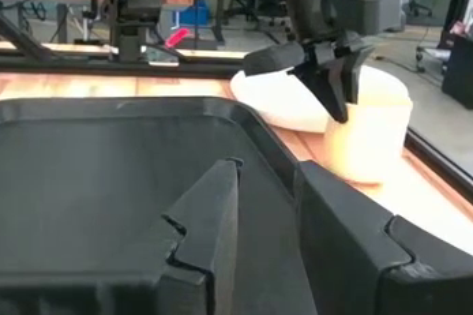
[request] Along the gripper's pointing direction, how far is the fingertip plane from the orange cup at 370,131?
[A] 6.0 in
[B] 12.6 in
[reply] [B] 12.6 in
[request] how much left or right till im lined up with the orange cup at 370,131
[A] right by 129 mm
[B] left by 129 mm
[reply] [A] right by 129 mm
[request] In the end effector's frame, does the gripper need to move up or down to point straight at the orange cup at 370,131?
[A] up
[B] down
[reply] [B] down
